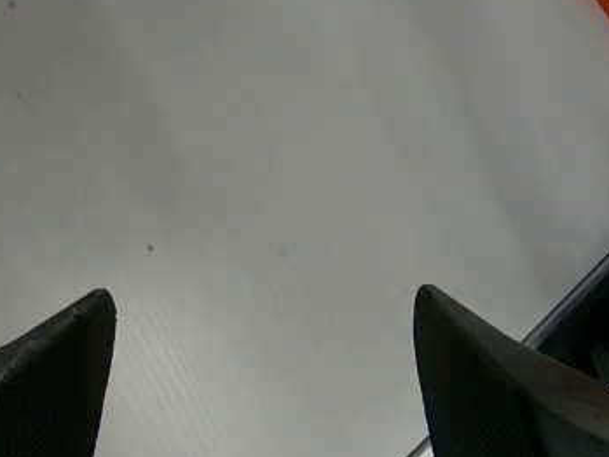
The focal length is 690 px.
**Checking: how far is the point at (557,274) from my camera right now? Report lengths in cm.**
54.1 cm

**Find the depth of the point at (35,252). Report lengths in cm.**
32.2 cm

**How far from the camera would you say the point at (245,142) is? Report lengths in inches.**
15.3 in

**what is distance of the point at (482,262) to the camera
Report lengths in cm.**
49.4 cm

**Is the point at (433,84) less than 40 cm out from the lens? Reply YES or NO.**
NO

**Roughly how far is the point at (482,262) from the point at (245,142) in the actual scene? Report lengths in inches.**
8.1 in

